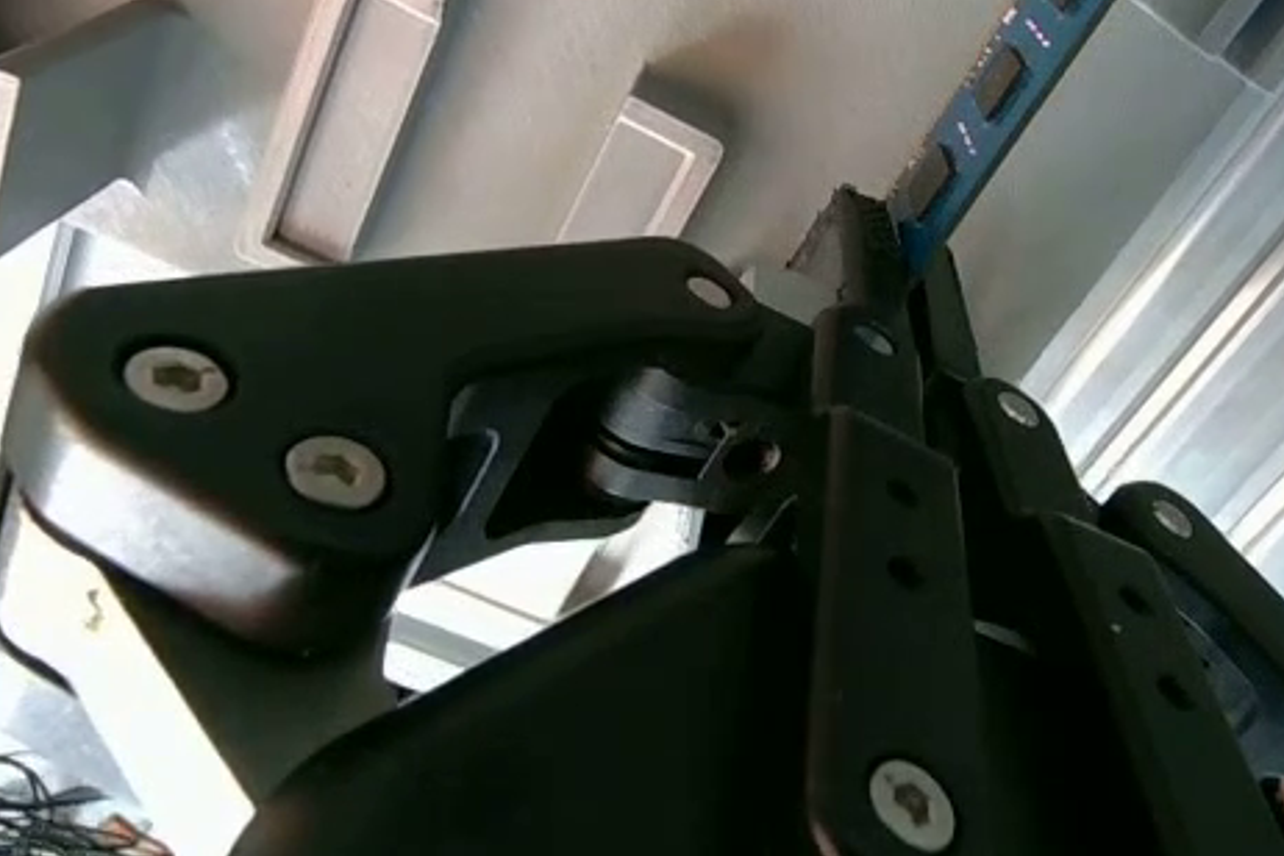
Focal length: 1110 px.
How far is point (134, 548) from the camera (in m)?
0.070
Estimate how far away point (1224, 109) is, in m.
0.187
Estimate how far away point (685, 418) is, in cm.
11.3
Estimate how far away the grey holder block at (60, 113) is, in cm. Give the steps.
Physical size ≈ 3.8 cm
Edge pixels: (2, 254), (102, 15)
Size in the image = sqrt((102 - 2)^2 + (254 - 15)^2) = 259 px
Distance = focal length * physical size / size in the image = 1110 * 3.8 / 259 = 16.3 cm
